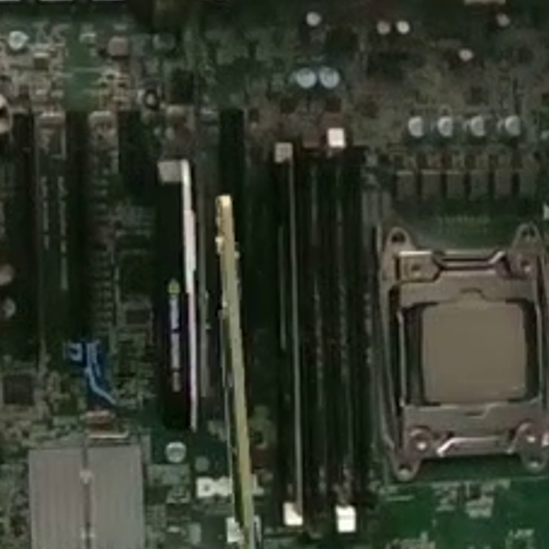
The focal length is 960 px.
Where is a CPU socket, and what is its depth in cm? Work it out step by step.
Position in the image: (463, 310)
Opposite edges: (465, 250), (471, 456)
Span in the image = √((471 - 465)² + (456 - 250)²) = 206 px
True span ≈ 8.4 cm
Distance = focal length · true span / span in the image = 960 · 8.4 / 206 = 39.1 cm
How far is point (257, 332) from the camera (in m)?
0.387
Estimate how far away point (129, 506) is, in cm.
37.4
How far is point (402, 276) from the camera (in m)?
0.389
